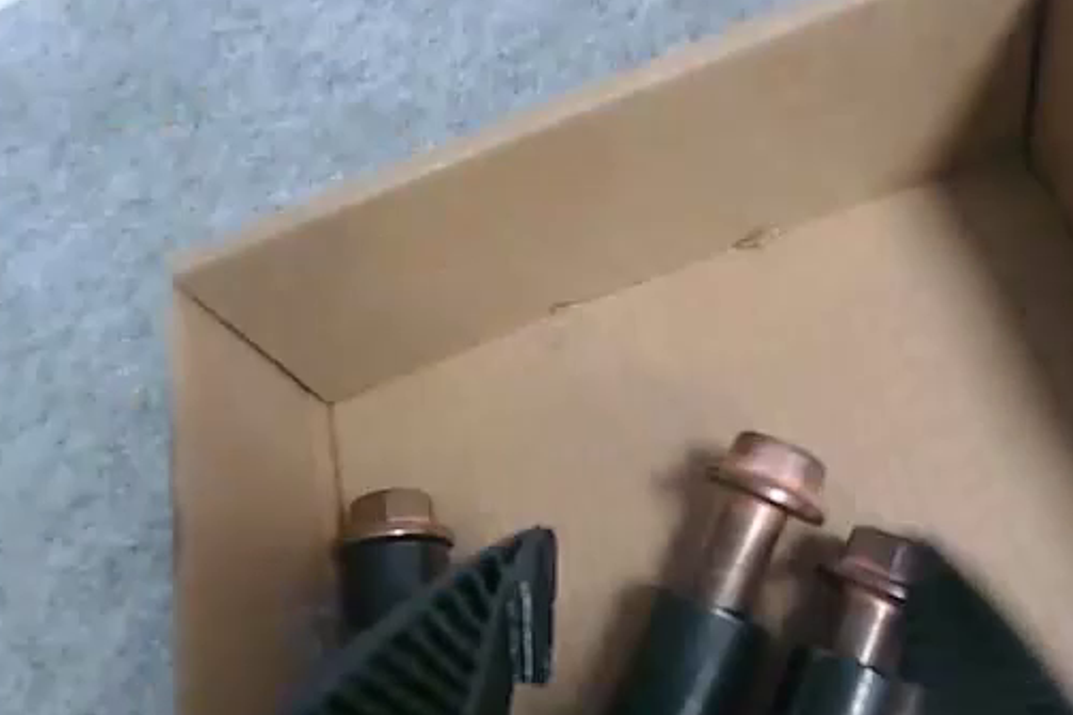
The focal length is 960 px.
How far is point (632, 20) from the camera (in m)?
0.222
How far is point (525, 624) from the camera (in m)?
0.115
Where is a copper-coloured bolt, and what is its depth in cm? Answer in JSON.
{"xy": [775, 481], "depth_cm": 14.8}
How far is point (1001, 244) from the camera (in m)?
0.174
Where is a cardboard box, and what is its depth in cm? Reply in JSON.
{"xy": [926, 227], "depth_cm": 17.9}
